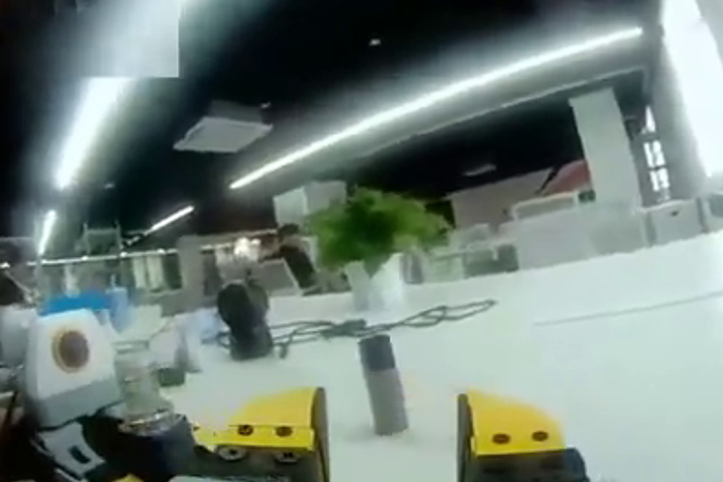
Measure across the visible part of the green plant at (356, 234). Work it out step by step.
Real size: about 28.5 cm
Edge pixels: (318, 251), (423, 205)
Size in pixels = sqrt((423 - 318)^2 + (251 - 205)^2) = 115 px
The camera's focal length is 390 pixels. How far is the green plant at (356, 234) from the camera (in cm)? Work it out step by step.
Distance = focal length * real size / size in pixels = 390 * 28.5 / 115 = 96.7 cm
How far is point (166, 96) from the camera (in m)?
2.975
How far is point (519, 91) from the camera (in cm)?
446.7
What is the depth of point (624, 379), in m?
0.261
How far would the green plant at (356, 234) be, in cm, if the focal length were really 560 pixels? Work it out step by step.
Distance = focal length * real size / size in pixels = 560 * 28.5 / 115 = 138.8 cm
